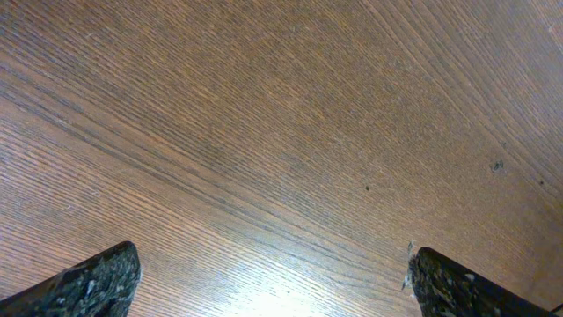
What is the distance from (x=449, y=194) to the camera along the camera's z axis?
246 millimetres

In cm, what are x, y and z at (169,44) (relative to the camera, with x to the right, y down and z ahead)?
(-6.3, -6.4, 15.7)

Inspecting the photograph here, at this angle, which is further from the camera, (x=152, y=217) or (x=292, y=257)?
(x=292, y=257)

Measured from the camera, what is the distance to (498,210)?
27.1cm

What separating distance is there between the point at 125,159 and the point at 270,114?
89 mm

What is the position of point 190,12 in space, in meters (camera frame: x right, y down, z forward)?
(-0.051, -0.081, 0.158)

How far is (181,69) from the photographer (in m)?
0.162

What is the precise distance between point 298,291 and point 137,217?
0.418ft

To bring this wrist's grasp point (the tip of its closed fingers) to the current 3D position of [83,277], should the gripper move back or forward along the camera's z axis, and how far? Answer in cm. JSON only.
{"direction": "back", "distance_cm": 2.7}

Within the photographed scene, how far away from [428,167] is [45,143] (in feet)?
0.850

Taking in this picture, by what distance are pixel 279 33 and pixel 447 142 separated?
0.534ft

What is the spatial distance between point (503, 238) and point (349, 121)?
8.55 inches

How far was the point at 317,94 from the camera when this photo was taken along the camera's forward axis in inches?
7.49

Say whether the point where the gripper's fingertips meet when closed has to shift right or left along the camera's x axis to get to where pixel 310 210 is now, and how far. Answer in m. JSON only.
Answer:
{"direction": "right", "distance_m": 0.021}

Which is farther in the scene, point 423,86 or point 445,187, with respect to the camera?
point 445,187

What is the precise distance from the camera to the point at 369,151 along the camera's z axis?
212 millimetres

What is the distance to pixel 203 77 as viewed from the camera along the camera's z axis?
16.6 cm

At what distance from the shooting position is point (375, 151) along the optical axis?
0.213 m

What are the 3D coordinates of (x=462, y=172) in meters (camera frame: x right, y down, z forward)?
(0.156, 0.011, 0.245)

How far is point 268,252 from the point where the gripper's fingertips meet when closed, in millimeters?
111

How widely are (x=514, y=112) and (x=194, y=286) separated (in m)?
0.300

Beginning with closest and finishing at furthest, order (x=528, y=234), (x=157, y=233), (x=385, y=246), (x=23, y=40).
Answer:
(x=23, y=40), (x=157, y=233), (x=385, y=246), (x=528, y=234)

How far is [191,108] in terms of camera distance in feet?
0.550

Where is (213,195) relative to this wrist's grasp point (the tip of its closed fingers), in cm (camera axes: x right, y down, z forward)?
(-4.3, -1.0, 8.6)

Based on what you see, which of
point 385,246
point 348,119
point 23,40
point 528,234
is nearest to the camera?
point 23,40

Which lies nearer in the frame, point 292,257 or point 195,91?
point 195,91

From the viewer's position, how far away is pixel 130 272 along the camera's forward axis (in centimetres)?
8.9
